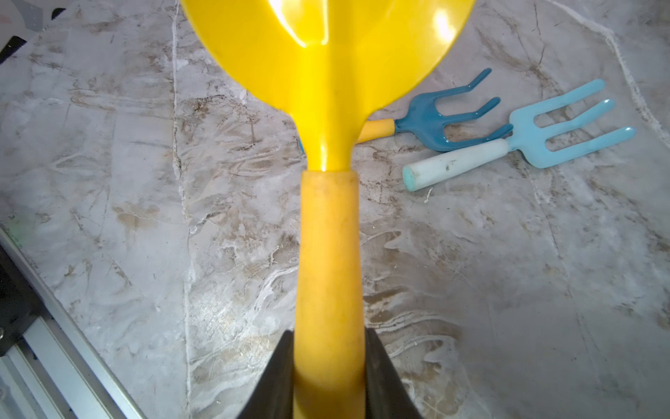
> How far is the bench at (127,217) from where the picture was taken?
26.7cm
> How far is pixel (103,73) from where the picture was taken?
33.5cm
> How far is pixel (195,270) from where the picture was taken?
24.3cm
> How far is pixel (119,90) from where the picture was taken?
32.2cm
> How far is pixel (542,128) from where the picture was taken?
24.3cm
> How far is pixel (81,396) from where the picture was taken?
22.0cm
